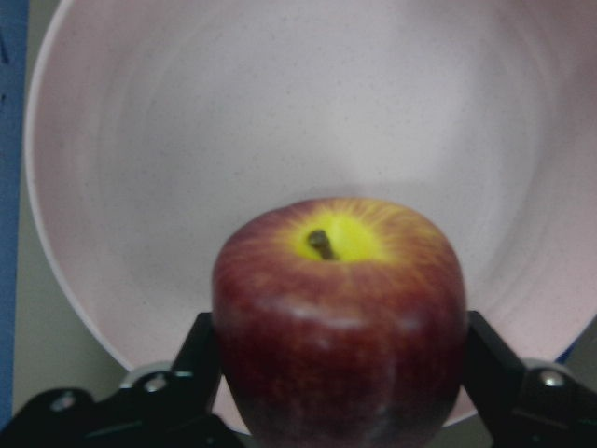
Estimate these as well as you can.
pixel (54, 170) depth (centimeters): 14.2
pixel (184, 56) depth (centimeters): 15.0
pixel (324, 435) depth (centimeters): 11.5
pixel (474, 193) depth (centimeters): 17.1
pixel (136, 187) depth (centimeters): 16.5
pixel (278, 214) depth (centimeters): 14.8
